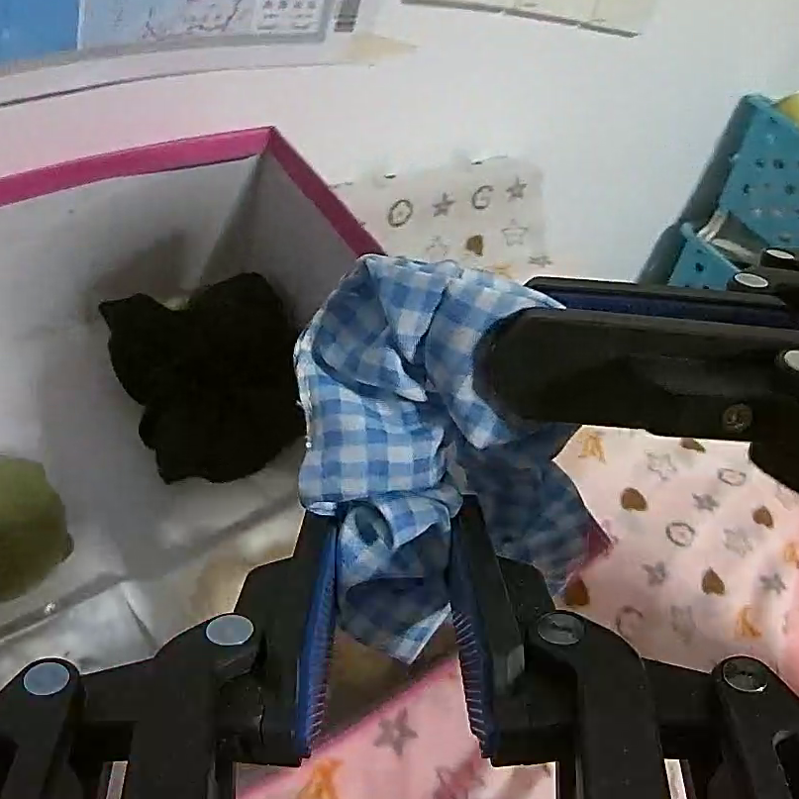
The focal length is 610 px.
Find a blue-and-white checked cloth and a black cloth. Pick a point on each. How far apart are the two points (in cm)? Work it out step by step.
Blue-and-white checked cloth: pixel (403, 395), depth ≈ 10.3 cm
Black cloth: pixel (205, 390), depth ≈ 25.8 cm
Offset across the image ≈ 8.5 cm
Depth offset = 25.8 − 10.3 = 15.5 cm
Distance = √(offset across the image² + depth offset²) = √(8.5² + 15.5²) = 17.7 cm
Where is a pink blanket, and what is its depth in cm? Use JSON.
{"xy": [720, 553], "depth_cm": 32.2}
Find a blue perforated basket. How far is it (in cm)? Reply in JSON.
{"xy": [789, 177], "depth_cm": 63.7}
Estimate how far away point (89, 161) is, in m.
0.230
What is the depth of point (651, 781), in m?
0.049
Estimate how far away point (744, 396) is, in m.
0.074
